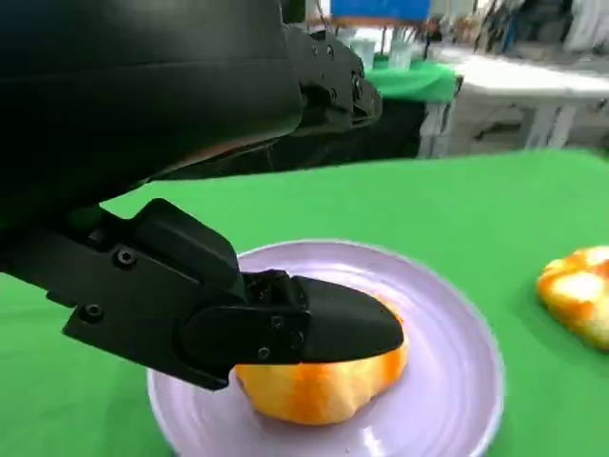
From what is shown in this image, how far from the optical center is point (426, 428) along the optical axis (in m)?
0.193

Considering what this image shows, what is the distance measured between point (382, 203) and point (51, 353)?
0.339 meters

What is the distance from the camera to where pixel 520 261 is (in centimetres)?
33.8

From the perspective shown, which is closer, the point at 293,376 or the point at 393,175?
the point at 293,376

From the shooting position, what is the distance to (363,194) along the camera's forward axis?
0.459m

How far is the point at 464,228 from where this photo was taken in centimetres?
38.9

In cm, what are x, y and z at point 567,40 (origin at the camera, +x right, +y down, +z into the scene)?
(187.0, -138.0, 268.5)

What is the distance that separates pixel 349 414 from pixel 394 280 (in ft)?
0.399

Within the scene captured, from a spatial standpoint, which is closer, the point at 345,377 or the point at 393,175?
the point at 345,377

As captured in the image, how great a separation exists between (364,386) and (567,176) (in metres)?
0.511

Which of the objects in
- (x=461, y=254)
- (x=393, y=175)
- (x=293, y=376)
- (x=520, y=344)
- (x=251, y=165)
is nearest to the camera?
(x=293, y=376)

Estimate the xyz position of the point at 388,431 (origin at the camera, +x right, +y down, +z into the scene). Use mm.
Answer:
(41, 105, 193)

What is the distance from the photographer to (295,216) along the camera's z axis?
15.94 inches

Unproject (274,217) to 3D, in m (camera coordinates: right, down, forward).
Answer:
(-0.038, -0.013, 0.404)

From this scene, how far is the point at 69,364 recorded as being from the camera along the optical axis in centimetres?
22.8

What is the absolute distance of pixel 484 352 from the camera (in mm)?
214

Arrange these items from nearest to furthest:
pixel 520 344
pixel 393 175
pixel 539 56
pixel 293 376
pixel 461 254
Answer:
pixel 293 376 < pixel 520 344 < pixel 461 254 < pixel 393 175 < pixel 539 56

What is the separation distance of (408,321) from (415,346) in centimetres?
2.1

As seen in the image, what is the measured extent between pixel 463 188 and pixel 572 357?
0.278 meters

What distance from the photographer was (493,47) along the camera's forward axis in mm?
3107

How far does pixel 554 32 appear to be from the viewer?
2.721 meters

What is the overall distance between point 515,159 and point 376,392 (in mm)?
531

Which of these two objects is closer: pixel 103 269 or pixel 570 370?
pixel 103 269
